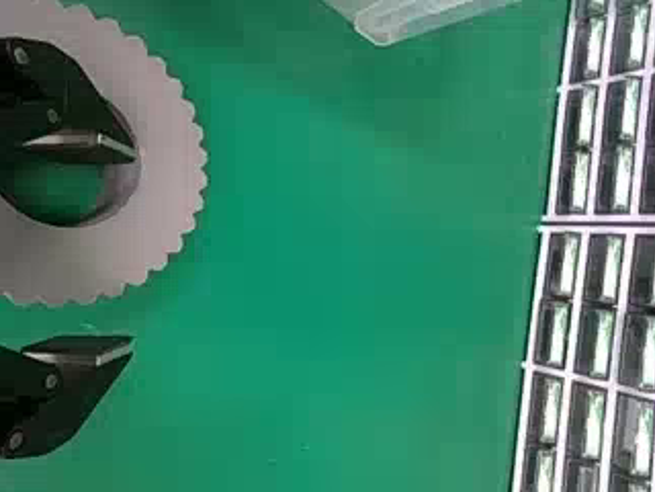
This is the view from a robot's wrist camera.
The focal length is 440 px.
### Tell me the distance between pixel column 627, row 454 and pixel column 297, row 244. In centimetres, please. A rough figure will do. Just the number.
40

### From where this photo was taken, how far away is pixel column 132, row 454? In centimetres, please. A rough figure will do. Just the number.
22

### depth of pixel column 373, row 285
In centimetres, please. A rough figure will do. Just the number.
33

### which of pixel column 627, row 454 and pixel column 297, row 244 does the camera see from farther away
pixel column 627, row 454

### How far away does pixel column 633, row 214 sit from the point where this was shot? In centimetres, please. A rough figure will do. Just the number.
46

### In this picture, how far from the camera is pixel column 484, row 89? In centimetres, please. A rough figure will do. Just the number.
43

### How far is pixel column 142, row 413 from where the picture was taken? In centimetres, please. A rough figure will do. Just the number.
22

